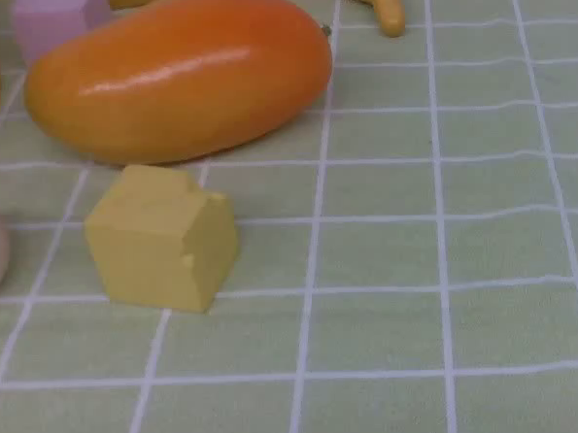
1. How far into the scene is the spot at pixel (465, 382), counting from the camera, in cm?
27.4 cm.
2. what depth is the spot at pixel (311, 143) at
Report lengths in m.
0.387 m.
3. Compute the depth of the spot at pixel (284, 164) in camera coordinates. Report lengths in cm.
37.6 cm.
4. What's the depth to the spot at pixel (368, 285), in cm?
31.4 cm.
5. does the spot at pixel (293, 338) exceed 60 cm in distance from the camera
Nope.
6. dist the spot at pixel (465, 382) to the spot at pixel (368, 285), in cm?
5.6 cm.
